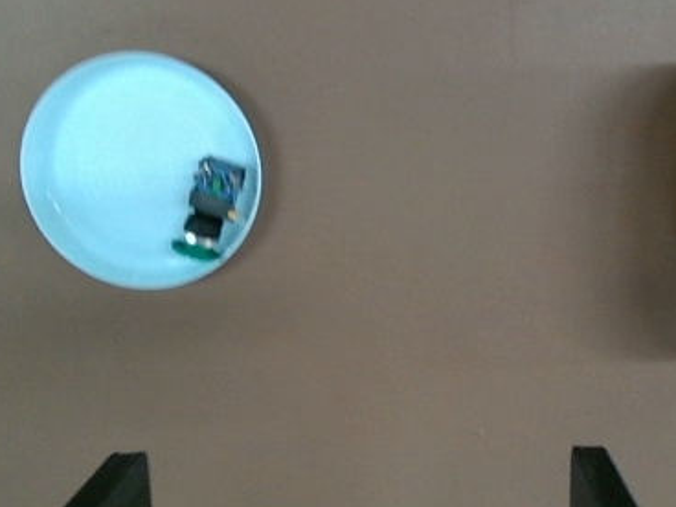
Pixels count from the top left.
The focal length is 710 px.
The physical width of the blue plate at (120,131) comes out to 184 millimeters.
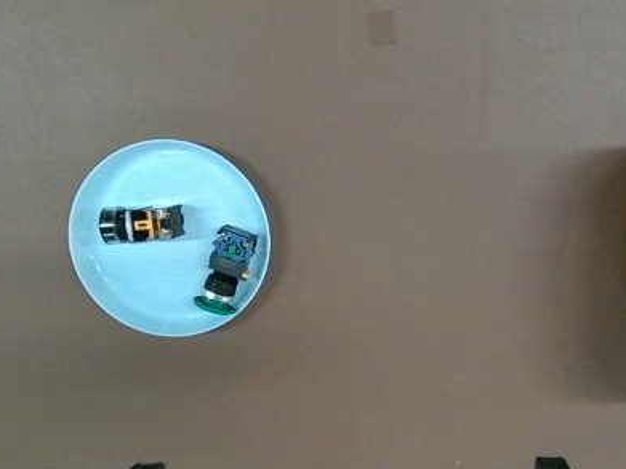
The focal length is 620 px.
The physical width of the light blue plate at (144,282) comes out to 184 millimeters.
